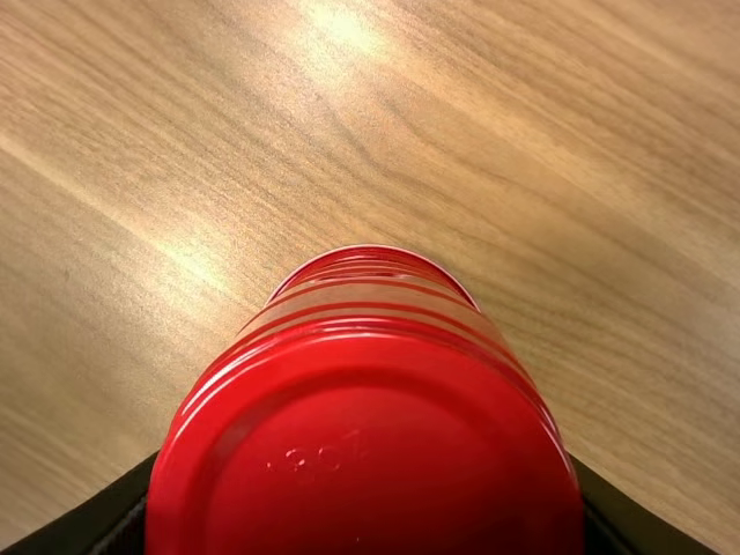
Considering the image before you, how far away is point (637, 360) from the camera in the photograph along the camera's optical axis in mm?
171

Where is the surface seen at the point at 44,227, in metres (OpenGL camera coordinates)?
(-0.125, 0.021, -0.175)

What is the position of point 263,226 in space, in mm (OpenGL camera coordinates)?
(-38, 21, -173)

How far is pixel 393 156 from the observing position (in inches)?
6.76

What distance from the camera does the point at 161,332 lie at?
0.175 m

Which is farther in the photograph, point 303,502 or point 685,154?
point 685,154

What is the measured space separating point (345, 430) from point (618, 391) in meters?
0.152

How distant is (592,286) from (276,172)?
0.422 ft

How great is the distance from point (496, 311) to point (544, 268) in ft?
0.080

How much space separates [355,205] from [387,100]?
0.042 metres

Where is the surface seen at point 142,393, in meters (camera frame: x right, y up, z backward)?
(-0.086, -0.045, -0.175)

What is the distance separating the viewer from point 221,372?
6.1 cm

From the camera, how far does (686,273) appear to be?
17.0 centimetres

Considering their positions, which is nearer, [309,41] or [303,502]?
[303,502]

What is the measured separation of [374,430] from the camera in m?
0.060

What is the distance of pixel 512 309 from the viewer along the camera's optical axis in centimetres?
17.2

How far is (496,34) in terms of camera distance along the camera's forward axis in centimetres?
17.0

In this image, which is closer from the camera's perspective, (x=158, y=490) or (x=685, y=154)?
(x=158, y=490)

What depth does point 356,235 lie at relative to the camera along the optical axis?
0.172 metres

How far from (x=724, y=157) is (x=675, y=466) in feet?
0.394
